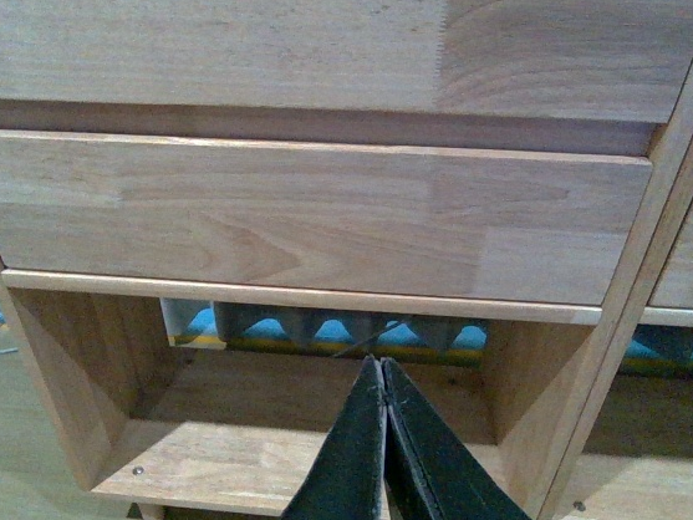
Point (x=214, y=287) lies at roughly 45 cm from the camera.
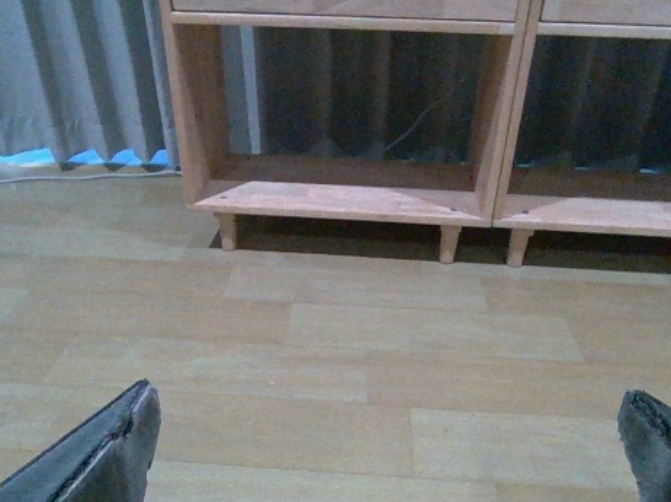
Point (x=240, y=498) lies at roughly 69 cm from the camera.
